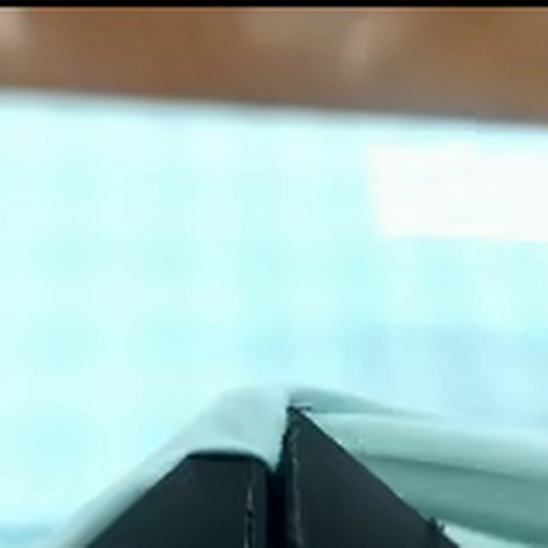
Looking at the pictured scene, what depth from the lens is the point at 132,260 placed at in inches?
25.40

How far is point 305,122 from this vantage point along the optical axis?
29.20 inches

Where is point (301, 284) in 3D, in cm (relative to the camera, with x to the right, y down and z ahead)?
(2.2, 0.8, 66.7)

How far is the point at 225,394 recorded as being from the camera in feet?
1.979

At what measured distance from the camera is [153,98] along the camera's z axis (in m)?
0.724

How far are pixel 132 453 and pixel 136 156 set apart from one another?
25.4 cm

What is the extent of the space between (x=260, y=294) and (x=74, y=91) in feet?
0.784

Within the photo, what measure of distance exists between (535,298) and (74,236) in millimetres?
383

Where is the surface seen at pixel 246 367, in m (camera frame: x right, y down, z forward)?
(-0.021, 0.070, 0.618)

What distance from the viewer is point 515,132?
781 mm

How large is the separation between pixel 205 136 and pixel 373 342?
230mm

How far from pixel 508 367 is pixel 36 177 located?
0.407 meters

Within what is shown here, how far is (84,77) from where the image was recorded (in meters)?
0.705

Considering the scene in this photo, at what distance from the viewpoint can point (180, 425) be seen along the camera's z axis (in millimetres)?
585

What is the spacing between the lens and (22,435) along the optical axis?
0.562 metres

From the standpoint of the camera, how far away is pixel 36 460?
0.555 metres

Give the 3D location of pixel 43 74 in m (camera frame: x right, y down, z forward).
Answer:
(-0.192, -0.166, 0.698)
